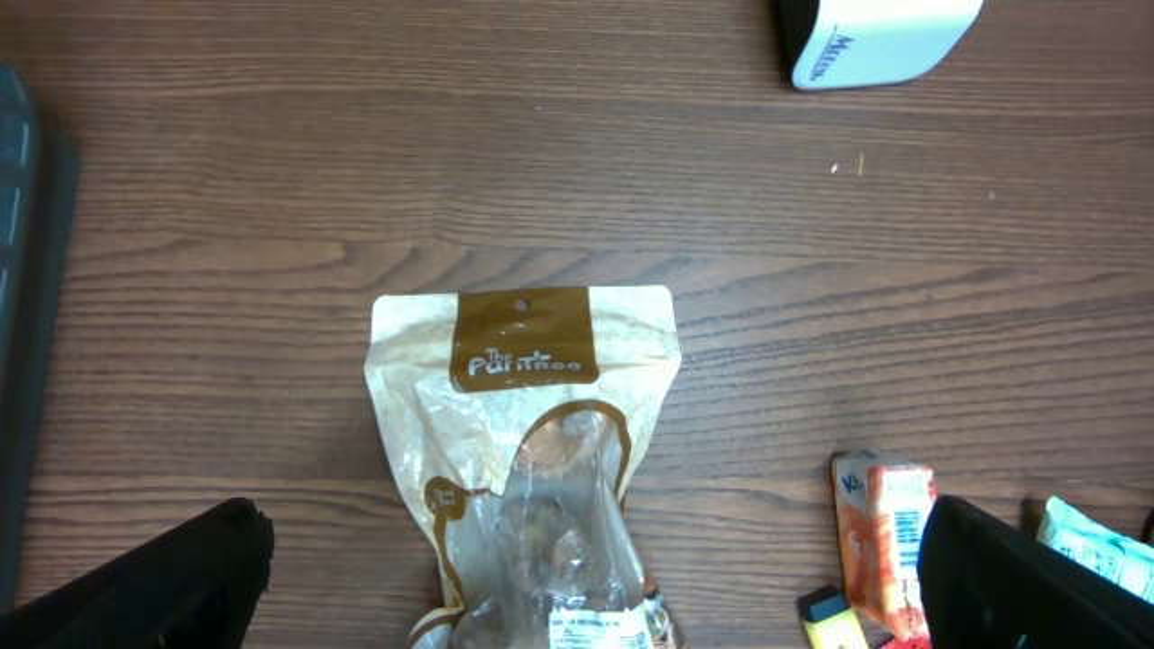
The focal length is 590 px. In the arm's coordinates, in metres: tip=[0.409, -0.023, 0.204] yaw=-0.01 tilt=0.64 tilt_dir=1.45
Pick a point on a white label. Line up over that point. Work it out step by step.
White label: pixel (586, 622)
Spot straight below the gripper: (545, 466)
Offset right in the picture: about 0.020 m
Offset up in the picture: about -0.069 m
Picture right, in the arm's axes = (cos(yaw), sin(yaw)) = (cos(-0.01), sin(-0.01)) = (1.000, -0.010)
Picture up, in the arm's axes = (-sin(yaw), cos(yaw)) = (0.010, 1.000)
Move = offset right * picture right + offset up * picture up = 0.020 * (1.000, -0.010) + (-0.069) * (0.010, 1.000) = (0.019, -0.069) m
Target = tip + move = (0.409, -0.023) + (0.019, -0.069) = (0.428, -0.092) m
Distance to move = sqrt(0.019^2 + (-0.069)^2) = 0.072 m
Already lined up (within 0.02 m)? 0.072 >= 0.02, so no
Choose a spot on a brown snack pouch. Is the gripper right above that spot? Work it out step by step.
Brown snack pouch: pixel (518, 377)
Spot straight below the gripper: (545, 466)
Offset right in the picture: about -0.012 m
Offset up in the picture: about 0.041 m
Picture right, in the arm's axes = (cos(yaw), sin(yaw)) = (cos(-0.01), sin(-0.01)) = (1.000, -0.010)
Picture up, in the arm's axes = (-sin(yaw), cos(yaw)) = (0.010, 1.000)
Move = offset right * picture right + offset up * picture up = -0.012 * (1.000, -0.010) + 0.041 * (0.010, 1.000) = (-0.012, 0.041) m
Target = tip + move = (0.409, -0.023) + (-0.012, 0.041) = (0.397, 0.018) m
Distance to move = sqrt((-0.012)^2 + 0.041^2) = 0.043 m
Lined up (within 0.02 m)? 0.043 >= 0.02, so no
